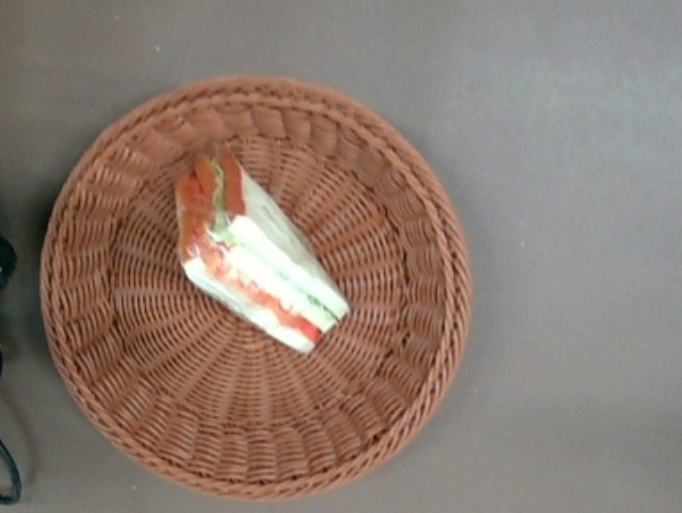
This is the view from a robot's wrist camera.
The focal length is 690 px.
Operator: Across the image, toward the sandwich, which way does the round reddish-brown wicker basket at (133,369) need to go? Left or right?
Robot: right
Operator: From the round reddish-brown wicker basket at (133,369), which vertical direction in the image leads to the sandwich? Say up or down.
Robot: up
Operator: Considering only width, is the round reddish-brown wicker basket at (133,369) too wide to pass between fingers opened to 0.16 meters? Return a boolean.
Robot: true
